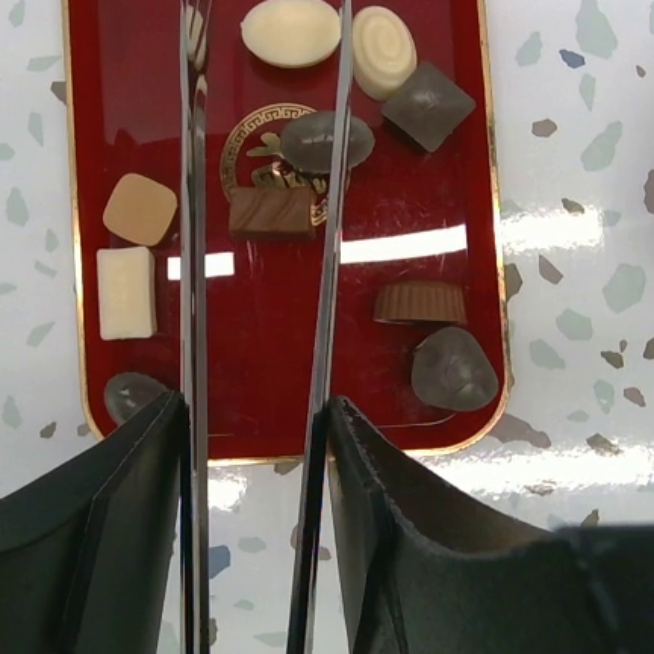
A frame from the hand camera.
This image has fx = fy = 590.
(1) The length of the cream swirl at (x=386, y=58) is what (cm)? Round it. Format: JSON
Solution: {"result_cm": 4}
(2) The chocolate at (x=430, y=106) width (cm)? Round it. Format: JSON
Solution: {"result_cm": 3}
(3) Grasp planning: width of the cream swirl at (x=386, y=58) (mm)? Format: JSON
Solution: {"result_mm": 24}
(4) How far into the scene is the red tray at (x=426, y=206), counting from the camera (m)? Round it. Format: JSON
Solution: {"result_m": 0.25}
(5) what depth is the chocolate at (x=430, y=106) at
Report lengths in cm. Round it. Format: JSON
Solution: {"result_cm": 23}
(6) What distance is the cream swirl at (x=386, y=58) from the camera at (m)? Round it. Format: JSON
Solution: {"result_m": 0.23}
